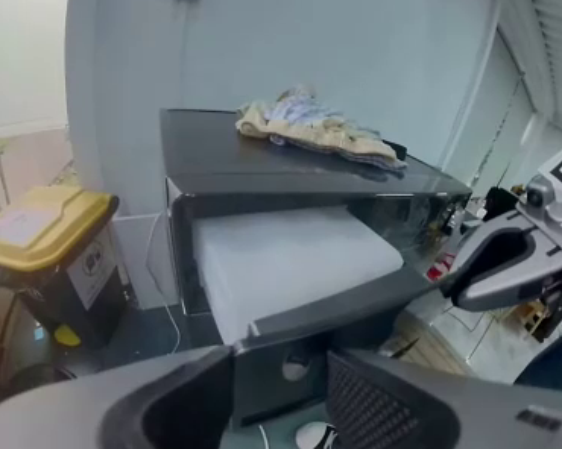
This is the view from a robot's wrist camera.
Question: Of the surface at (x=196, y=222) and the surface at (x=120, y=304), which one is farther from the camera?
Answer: The surface at (x=120, y=304).

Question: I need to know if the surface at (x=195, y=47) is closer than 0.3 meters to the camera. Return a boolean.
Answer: False

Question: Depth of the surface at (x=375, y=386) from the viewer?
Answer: 0.061 meters.

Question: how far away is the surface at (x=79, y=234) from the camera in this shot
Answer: 0.530 meters.

